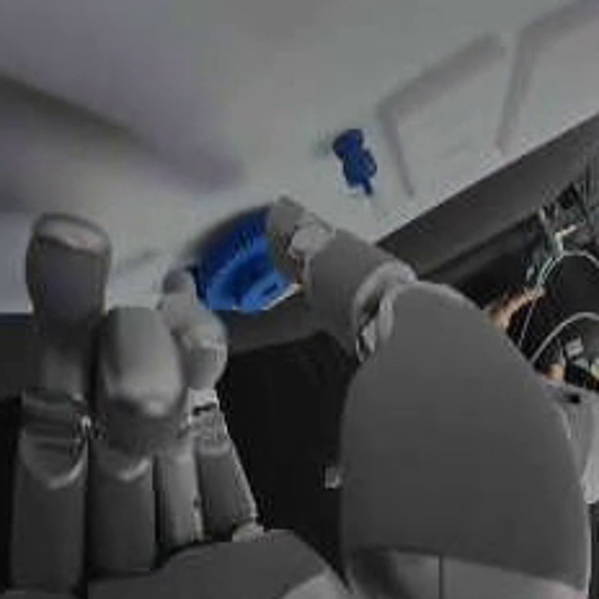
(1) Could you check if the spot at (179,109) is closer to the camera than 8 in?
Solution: Yes.
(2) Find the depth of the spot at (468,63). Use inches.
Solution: 4.4 in.
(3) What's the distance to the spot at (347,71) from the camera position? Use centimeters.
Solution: 10.1 cm.
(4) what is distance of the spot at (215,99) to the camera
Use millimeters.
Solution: 89 mm.
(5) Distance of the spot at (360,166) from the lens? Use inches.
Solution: 5.2 in.
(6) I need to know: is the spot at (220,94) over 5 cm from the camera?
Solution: Yes.
